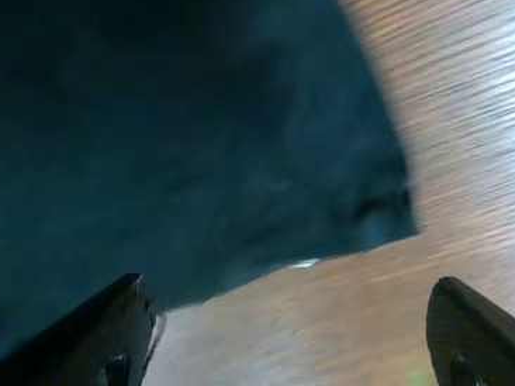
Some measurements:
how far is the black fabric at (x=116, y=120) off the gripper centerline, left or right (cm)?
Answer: My estimate is 5.4 centimetres to the left.
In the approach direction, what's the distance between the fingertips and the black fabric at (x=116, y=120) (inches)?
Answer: The black fabric at (x=116, y=120) is 2.3 inches ahead.
